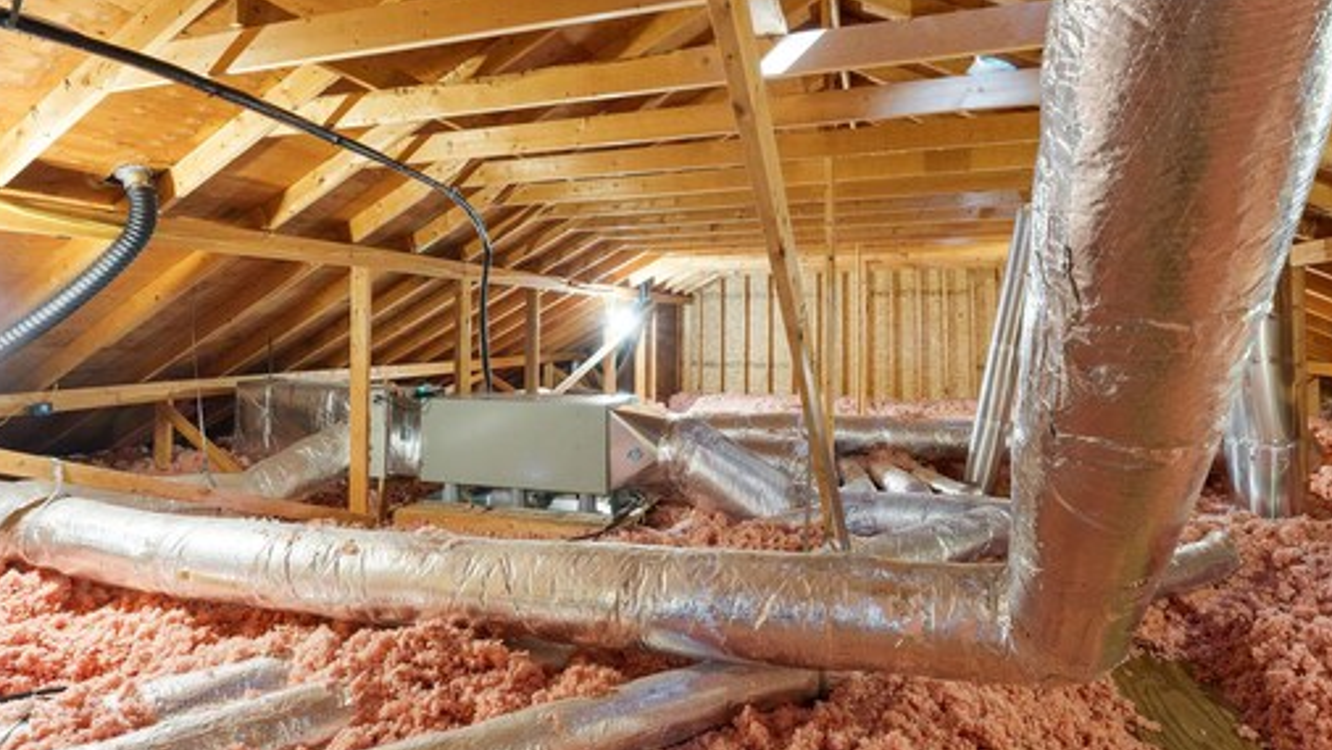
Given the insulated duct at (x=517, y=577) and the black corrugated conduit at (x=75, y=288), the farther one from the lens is the black corrugated conduit.
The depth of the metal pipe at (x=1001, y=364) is 4.00 m.
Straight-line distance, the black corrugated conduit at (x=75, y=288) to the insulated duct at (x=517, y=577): 2.10 m.
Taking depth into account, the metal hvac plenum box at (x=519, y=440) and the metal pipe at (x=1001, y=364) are 2.32 m apart.
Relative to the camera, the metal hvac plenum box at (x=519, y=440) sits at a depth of 3.70 m.
